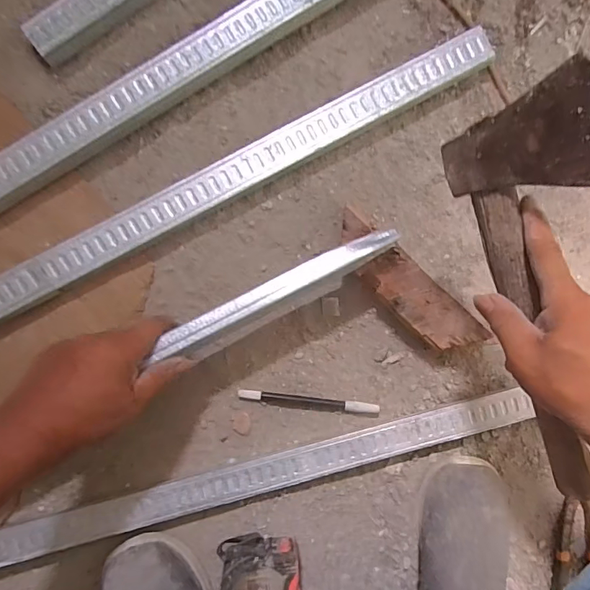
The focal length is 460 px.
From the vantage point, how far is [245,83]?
493 millimetres

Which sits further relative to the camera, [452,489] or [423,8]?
[423,8]

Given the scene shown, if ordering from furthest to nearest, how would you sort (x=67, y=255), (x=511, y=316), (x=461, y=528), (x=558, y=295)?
(x=67, y=255)
(x=461, y=528)
(x=511, y=316)
(x=558, y=295)

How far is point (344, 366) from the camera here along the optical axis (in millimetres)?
473

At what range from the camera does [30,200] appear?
0.480 meters

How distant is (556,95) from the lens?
0.882 ft

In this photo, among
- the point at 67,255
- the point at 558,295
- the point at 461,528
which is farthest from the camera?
the point at 67,255

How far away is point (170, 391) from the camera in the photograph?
0.482 meters

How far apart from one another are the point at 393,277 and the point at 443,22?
26.9cm

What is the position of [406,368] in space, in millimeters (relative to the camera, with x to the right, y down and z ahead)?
(122, 81, 474)

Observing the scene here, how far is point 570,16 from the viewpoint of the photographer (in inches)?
19.46

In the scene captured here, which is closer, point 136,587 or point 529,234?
point 529,234

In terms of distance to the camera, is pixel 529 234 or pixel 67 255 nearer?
pixel 529 234

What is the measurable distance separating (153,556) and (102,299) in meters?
0.254

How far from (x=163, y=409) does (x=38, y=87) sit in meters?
0.318

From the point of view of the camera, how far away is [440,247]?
0.487m

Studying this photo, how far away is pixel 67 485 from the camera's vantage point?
1.553 feet

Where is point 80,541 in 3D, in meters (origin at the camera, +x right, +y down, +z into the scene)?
(-0.206, 0.242, 0.445)

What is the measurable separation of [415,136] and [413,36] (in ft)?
0.317

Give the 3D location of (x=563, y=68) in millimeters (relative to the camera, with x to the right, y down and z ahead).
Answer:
(154, -127, 264)

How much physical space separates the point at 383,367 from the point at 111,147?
0.342 meters

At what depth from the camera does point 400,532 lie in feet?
1.474

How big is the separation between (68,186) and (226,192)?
0.150 metres
